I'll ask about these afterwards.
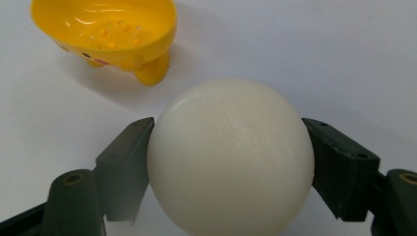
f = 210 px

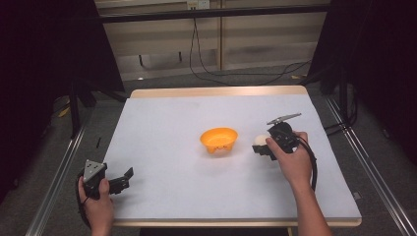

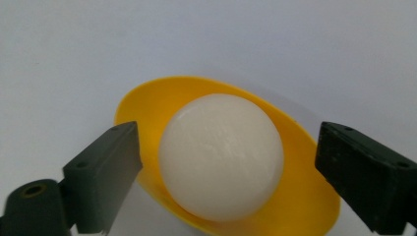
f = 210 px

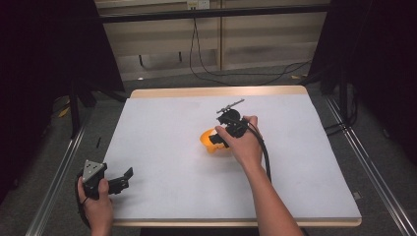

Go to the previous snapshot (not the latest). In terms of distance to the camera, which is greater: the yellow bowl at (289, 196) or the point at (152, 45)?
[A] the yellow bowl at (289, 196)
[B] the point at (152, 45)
[B] the point at (152, 45)
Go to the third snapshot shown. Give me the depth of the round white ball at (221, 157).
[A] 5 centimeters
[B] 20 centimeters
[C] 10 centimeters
[C] 10 centimeters
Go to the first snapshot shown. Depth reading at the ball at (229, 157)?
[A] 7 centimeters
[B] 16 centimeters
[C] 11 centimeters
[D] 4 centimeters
[A] 7 centimeters
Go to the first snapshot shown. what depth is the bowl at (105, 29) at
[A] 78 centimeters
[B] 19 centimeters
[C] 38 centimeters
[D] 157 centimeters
[B] 19 centimeters
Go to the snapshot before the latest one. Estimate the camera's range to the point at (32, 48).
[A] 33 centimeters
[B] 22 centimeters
[B] 22 centimeters
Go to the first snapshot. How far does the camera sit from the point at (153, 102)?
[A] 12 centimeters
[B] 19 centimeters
[B] 19 centimeters
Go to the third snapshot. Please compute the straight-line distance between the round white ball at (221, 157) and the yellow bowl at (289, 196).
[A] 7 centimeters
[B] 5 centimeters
[B] 5 centimeters
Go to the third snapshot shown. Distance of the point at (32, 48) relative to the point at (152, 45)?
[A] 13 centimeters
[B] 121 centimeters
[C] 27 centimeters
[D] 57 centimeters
[A] 13 centimeters
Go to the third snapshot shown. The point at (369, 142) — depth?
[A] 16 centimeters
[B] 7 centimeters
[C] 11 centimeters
[B] 7 centimeters
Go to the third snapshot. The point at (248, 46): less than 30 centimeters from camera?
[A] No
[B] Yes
[B] Yes
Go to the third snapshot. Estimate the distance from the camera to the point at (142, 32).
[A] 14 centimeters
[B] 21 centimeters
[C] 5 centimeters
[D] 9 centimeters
[B] 21 centimeters
